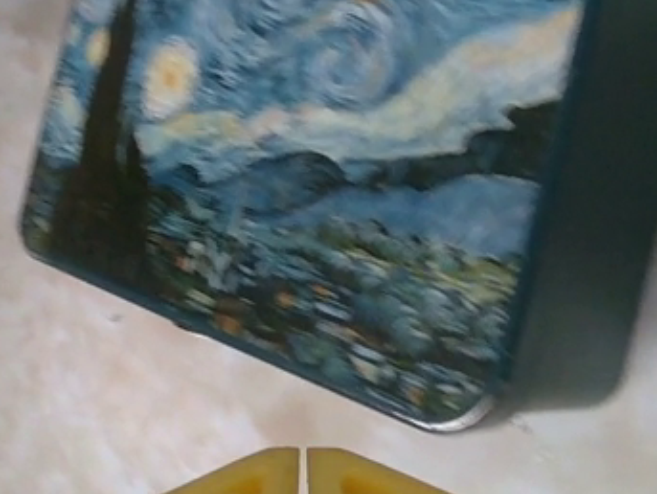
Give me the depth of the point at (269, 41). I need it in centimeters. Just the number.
18.0
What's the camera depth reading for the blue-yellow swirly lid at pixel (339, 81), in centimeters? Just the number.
16.5
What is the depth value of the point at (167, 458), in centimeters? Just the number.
29.0
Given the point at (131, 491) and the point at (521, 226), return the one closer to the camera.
point at (521, 226)
